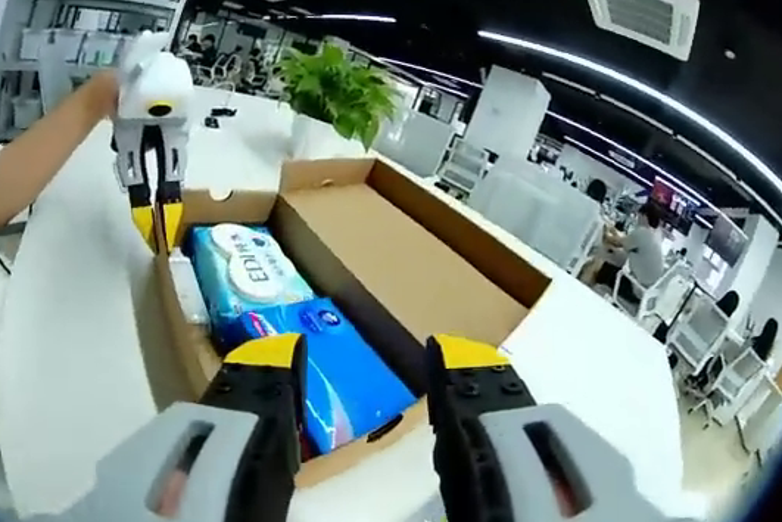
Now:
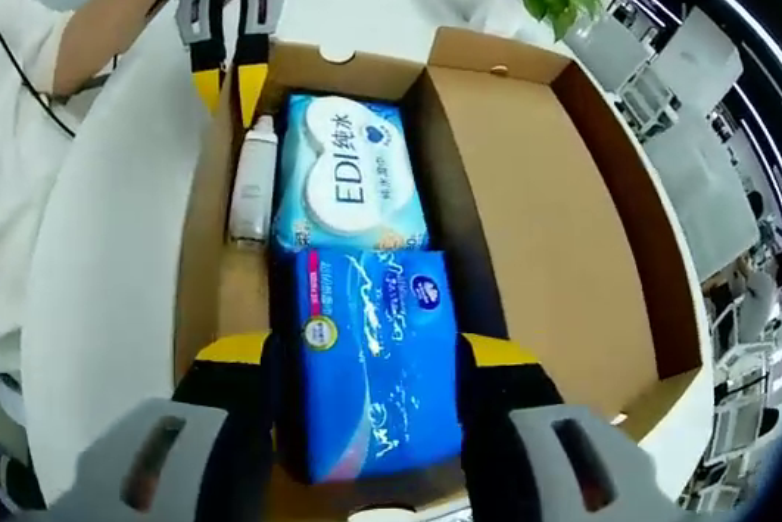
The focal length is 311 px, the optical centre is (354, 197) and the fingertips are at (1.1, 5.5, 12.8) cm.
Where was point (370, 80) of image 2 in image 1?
[244, 209]
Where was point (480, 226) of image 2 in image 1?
[353, 276]
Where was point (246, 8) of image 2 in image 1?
[164, 161]
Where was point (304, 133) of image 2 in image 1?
[214, 248]
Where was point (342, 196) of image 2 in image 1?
[254, 278]
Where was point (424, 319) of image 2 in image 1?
[335, 330]
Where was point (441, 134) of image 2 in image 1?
[302, 233]
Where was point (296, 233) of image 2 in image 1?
[234, 306]
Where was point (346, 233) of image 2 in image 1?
[265, 299]
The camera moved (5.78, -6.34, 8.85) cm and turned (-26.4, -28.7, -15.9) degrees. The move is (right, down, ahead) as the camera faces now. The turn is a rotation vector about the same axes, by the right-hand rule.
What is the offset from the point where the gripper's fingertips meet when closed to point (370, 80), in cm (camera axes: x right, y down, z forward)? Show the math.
In image 1: (244, 209)
Lens distortion: too large to triangulate
Depth ≈ 25.0 cm
Right of the camera ≈ 1.3 cm
Down from the camera ≈ -10.0 cm
Offset = (right, down, depth) - fingertips = (1.3, -10.0, 25.0) - (1.1, 5.5, 12.8) = (0.2, -15.5, 12.2) cm
Between the fingers? no
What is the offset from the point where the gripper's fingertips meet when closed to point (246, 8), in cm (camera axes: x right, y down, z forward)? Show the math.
In image 1: (164, 161)
Lens distortion: too large to triangulate
Depth ≈ 17.8 cm
Right of the camera ≈ -7.6 cm
Down from the camera ≈ -13.3 cm
Offset = (right, down, depth) - fingertips = (-7.6, -13.3, 17.8) - (1.1, 5.5, 12.8) = (-8.7, -18.8, 5.0) cm
Between the fingers? no
